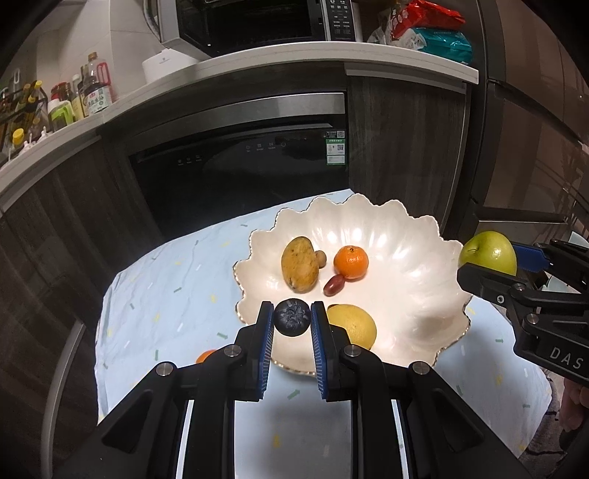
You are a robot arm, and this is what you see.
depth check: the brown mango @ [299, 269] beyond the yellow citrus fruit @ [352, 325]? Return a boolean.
True
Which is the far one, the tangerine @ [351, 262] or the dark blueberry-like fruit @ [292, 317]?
The tangerine
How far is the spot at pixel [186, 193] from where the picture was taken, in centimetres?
57 cm
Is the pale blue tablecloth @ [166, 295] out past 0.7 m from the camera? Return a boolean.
False
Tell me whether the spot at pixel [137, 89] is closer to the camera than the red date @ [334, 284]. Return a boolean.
False
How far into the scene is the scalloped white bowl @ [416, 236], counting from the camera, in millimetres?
295 mm
